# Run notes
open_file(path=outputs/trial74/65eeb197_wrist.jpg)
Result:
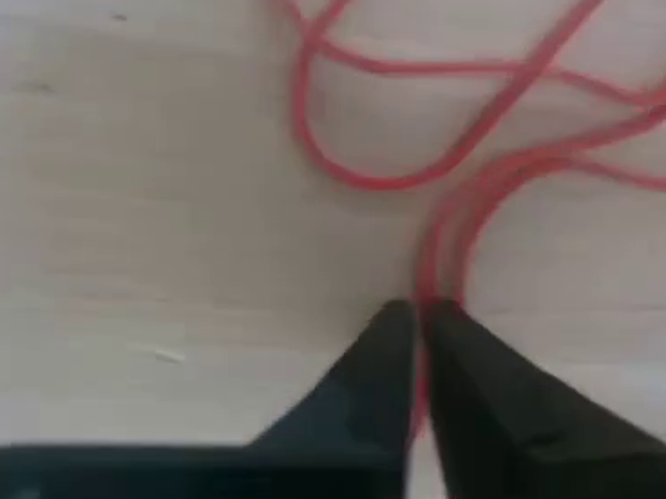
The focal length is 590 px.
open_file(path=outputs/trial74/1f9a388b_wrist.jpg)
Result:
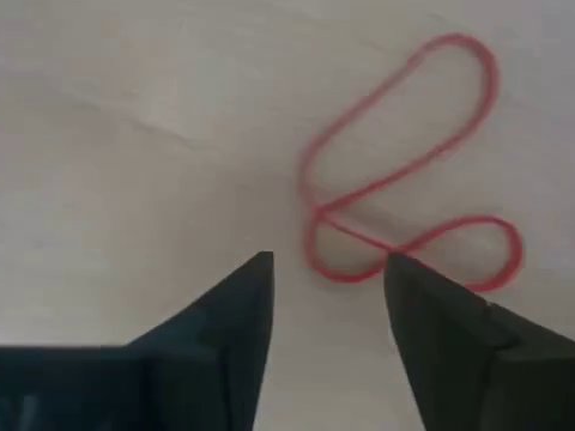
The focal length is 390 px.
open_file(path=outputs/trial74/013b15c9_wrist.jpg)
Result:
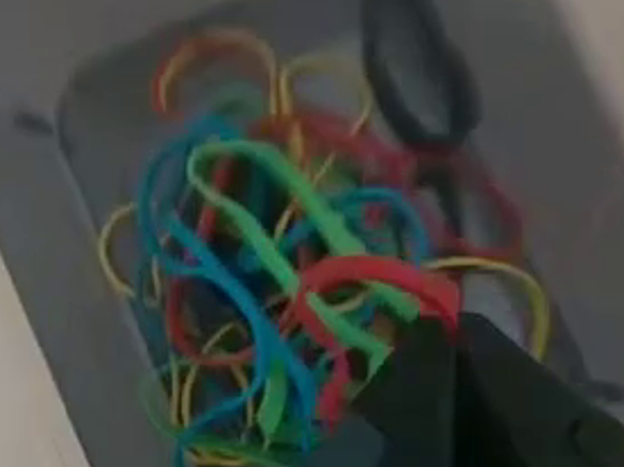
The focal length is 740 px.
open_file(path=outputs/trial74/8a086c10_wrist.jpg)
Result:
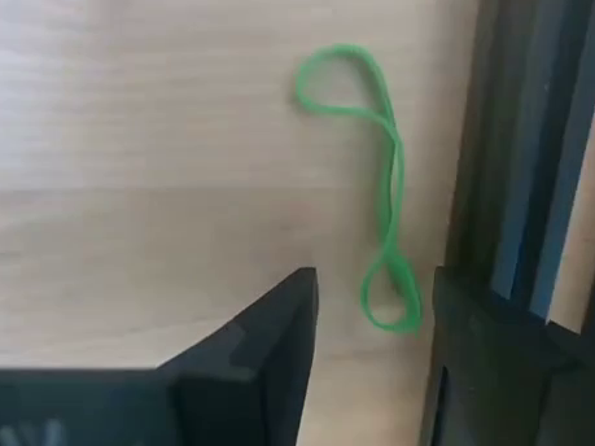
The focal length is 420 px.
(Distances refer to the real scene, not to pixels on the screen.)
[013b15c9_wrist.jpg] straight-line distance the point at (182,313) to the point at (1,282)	0.062 meters
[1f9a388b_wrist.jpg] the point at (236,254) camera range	0.130 meters
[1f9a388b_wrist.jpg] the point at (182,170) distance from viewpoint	0.126 meters
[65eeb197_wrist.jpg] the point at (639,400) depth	0.109 meters
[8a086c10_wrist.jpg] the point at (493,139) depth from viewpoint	0.095 meters
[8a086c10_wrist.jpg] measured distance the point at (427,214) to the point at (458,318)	0.029 meters
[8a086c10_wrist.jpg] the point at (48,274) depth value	0.094 meters
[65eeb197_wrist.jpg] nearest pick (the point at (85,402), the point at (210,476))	the point at (210,476)
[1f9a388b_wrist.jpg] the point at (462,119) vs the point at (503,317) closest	the point at (503,317)
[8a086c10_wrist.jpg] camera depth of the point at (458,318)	0.087 meters
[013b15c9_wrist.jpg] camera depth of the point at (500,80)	0.231 meters
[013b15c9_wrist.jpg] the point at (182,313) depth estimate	0.215 meters
